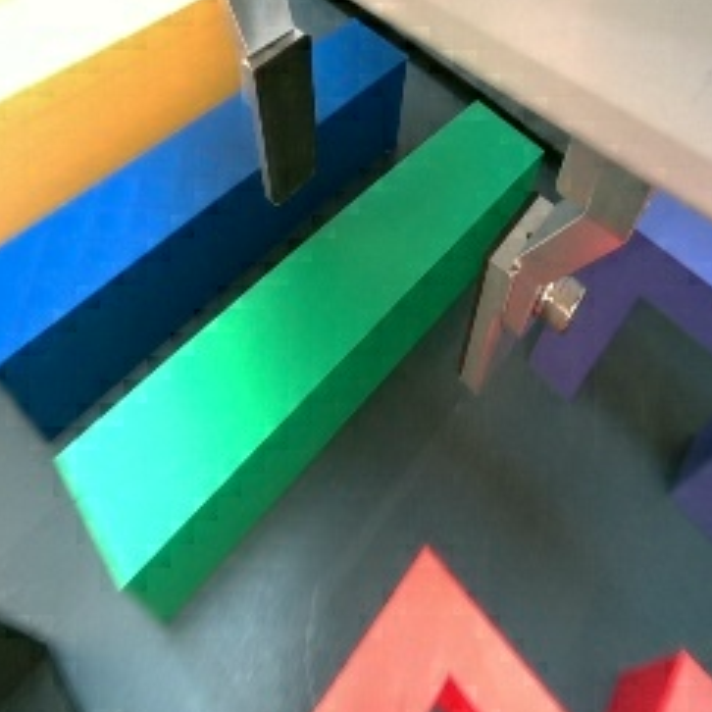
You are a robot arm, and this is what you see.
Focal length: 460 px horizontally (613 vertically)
1. What's farther from the viewpoint: the spot at pixel 110,157 or the spot at pixel 292,478?
the spot at pixel 110,157
2. Along the optical axis, what's the offset from the spot at pixel 592,139 to the spot at pixel 607,372?
around 13.6 centimeters
3. Estimate how far from the lens the spot at pixel 510,642 is.
around 14.8 centimeters
4. What distance separates the spot at pixel 466,460 from the camera?
around 17.5 centimeters
5. Length of the straight line joining the spot at pixel 592,139 and the spot at pixel 510,642?
around 12.7 centimeters
6. How far are the spot at pixel 292,478 and the spot at pixel 110,157 from each other?
around 14.2 centimeters
7. Estimate the distance that separates the spot at pixel 607,372 and the spot at pixel 545,631.
around 9.0 centimeters
8. how about the spot at pixel 545,631, is it farther than 9 centimeters from the camera
yes
